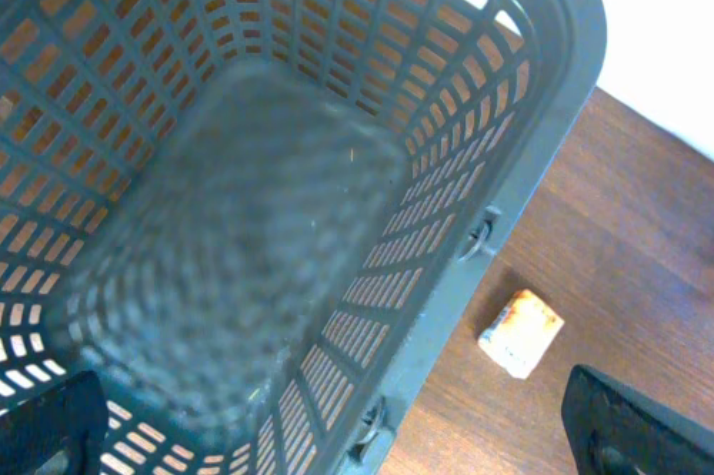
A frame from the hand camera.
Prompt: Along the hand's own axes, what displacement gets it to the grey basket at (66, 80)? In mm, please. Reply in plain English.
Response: 196 mm left, 24 mm up and 273 mm forward, gripper frame.

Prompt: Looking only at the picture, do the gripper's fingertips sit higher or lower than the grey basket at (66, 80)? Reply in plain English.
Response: In the picture, the gripper's fingertips appear lower than the grey basket at (66, 80).

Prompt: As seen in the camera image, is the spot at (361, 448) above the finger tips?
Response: No.

